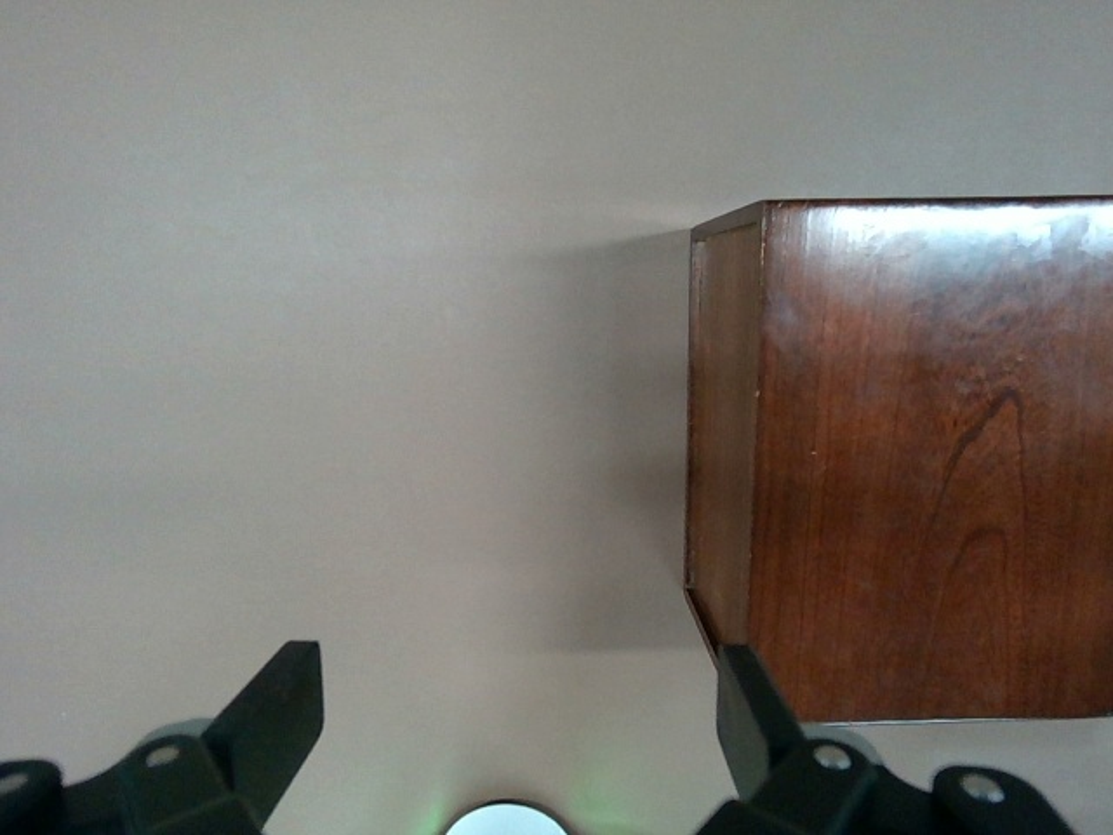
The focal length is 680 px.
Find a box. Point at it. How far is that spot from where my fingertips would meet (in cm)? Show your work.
Where the fingertips would meet: at (519, 680), depth: about 16.4 cm
Box: at (920, 453), depth: about 41.8 cm
Ahead = object depth - fingertip depth = 41.8 - 16.4 = 25.4 cm
Right of the fingertips: about 23.4 cm
Down from the fingertips: about -4.5 cm
Total distance = sqrt(ahead^2 + right^2 + down^2) = sqrt(25.4^2 + 23.4^2 + (-4.5)^2) = 34.8 cm
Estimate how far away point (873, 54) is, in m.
0.569
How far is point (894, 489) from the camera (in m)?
0.423
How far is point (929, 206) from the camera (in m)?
0.390
